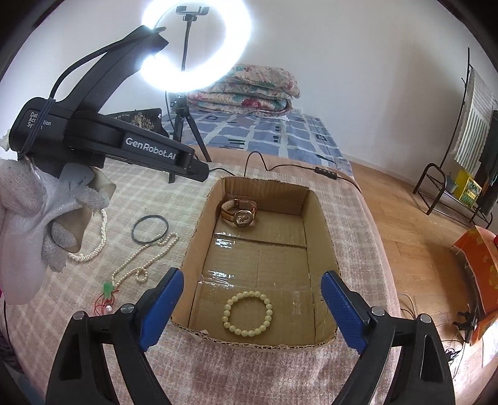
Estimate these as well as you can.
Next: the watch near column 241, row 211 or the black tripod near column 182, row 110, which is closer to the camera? watch
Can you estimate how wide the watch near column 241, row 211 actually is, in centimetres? 5.8
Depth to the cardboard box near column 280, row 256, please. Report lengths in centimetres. 28.6
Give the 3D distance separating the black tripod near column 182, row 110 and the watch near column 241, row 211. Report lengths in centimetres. 28.1
